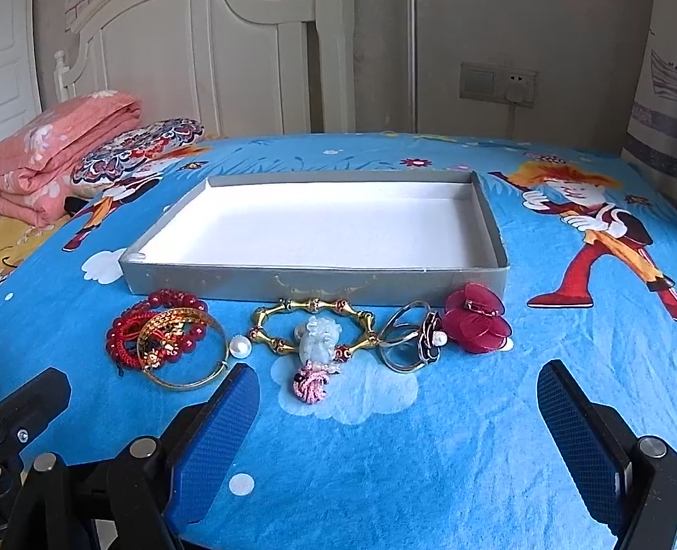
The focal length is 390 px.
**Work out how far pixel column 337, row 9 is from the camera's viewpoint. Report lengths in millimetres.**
760 mm or so.

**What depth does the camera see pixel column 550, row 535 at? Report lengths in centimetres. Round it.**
Somewhere near 12 cm.

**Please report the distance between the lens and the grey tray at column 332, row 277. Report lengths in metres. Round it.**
Roughly 0.25 m from the viewpoint.

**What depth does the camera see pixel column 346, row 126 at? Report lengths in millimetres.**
It's roughly 931 mm from the lens.

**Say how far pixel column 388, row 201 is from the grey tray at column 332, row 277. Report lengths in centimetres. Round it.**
Somewhere around 16 cm.

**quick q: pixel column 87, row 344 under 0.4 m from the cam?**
yep

